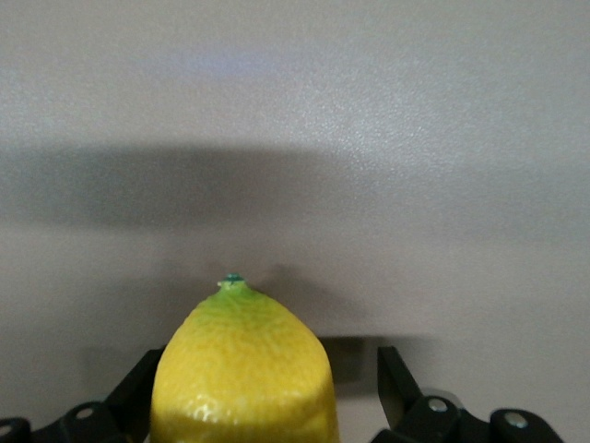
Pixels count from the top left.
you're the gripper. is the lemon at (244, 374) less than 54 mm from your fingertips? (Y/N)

N

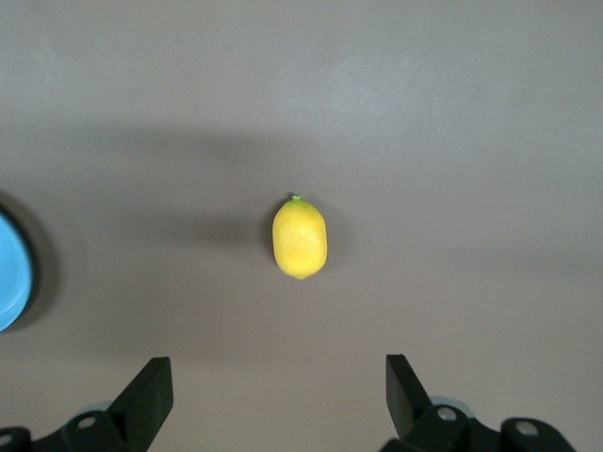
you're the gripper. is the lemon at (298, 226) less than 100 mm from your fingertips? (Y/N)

N

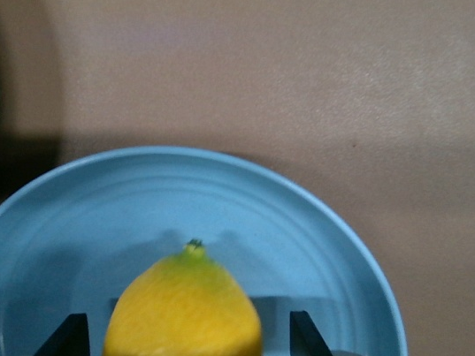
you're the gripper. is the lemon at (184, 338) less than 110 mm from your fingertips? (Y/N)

Y

